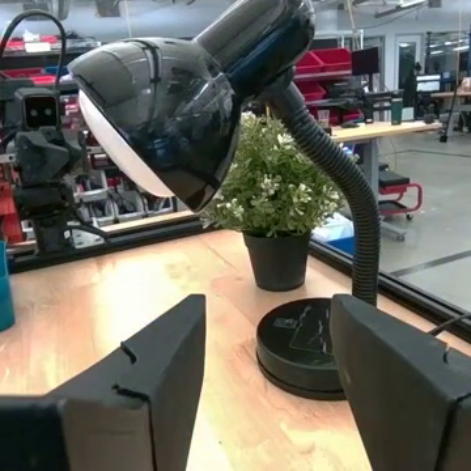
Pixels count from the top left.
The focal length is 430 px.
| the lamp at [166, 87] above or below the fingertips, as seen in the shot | above |
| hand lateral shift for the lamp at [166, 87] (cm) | left by 4.7 |
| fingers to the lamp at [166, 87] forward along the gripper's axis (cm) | 17.7 |
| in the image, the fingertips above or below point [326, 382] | above |
